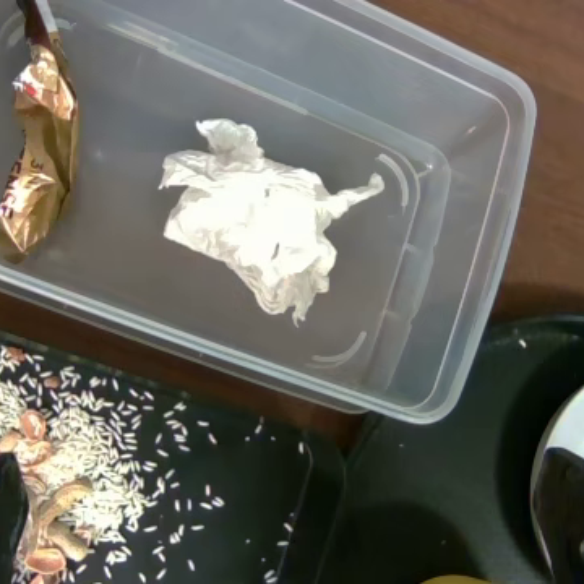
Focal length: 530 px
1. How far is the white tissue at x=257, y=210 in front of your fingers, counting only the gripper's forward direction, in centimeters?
21.7 centimeters
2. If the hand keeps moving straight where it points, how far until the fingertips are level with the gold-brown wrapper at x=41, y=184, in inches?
8.5 inches
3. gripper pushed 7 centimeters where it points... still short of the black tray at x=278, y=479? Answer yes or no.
yes
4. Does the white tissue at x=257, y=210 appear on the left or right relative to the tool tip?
left
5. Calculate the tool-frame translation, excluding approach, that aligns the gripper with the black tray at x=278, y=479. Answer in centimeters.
left: 0.4 centimeters, down: 17.6 centimeters
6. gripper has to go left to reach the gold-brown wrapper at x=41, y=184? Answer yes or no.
yes
